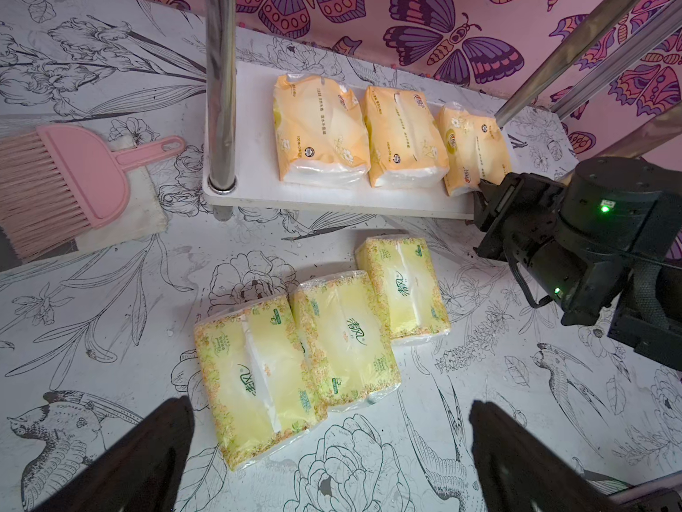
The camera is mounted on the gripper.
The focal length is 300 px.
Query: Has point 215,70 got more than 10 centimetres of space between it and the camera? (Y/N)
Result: Y
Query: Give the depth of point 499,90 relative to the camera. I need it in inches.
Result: 28.2 inches
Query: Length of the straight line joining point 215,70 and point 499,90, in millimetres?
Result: 746 millimetres
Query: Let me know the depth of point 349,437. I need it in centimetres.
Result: 32.9 centimetres
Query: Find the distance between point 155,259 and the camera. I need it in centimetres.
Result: 32.2 centimetres
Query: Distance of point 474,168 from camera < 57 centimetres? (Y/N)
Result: Y
